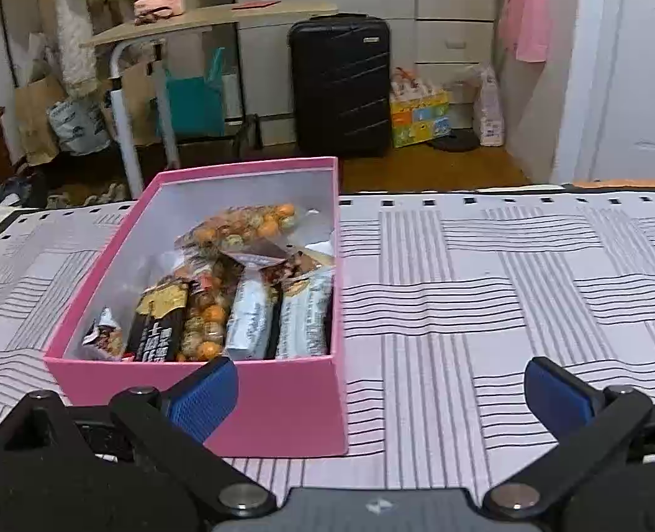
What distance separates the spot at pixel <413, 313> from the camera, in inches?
17.2 inches
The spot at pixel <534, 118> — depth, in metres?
1.475 metres
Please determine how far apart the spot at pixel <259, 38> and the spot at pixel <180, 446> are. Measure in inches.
70.4 inches
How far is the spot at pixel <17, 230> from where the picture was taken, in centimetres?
64.2 centimetres
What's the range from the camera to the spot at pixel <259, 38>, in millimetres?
1608 millimetres
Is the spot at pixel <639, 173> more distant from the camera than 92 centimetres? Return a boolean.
True
